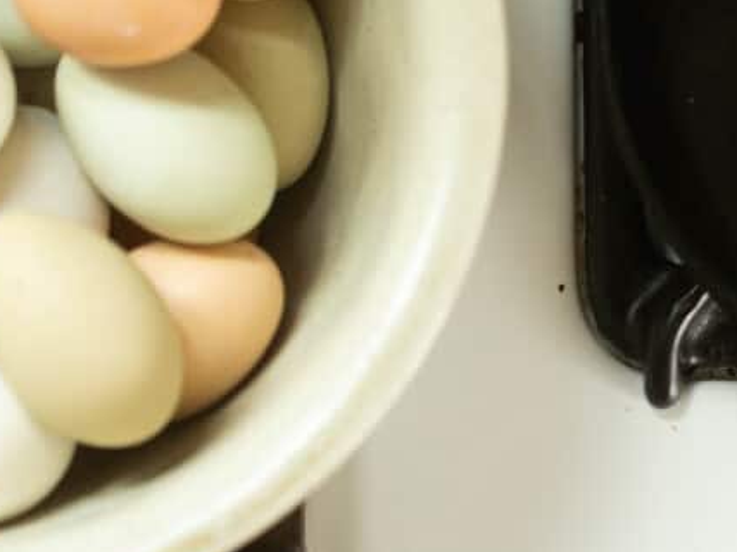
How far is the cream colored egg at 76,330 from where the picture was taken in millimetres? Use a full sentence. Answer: The camera is separated from the cream colored egg at 76,330 by 610 mm.
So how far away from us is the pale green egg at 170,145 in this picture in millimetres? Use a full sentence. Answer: The camera is separated from the pale green egg at 170,145 by 629 mm.
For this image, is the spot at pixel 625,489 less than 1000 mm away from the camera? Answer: Yes
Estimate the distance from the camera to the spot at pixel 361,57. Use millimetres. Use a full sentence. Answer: From the viewpoint of this photo, the spot at pixel 361,57 is 658 mm away.
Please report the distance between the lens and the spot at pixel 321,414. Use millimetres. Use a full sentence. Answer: The spot at pixel 321,414 sits 607 mm from the camera.
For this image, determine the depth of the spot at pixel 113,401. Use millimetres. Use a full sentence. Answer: The spot at pixel 113,401 appears at a camera distance of 611 mm.
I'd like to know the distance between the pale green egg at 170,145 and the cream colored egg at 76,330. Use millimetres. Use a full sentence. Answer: In the real scene, the pale green egg at 170,145 and the cream colored egg at 76,330 are separated by 48 mm, point to point.
